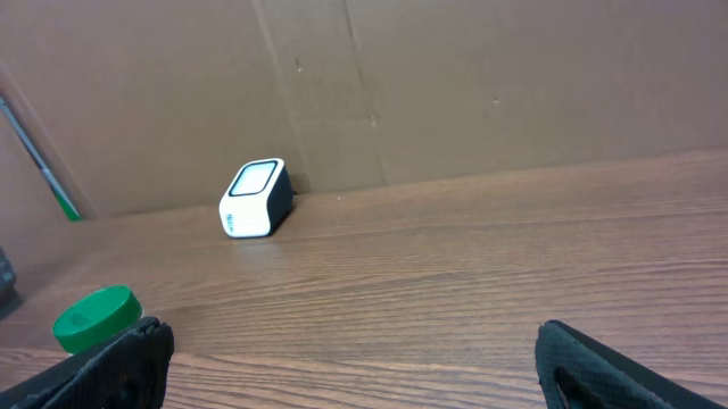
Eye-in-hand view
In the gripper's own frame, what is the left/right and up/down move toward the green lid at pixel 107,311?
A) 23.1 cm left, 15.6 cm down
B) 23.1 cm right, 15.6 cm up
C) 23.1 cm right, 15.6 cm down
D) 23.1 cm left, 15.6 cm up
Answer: A
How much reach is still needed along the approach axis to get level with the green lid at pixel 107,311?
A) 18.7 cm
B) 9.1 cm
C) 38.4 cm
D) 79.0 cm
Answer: A
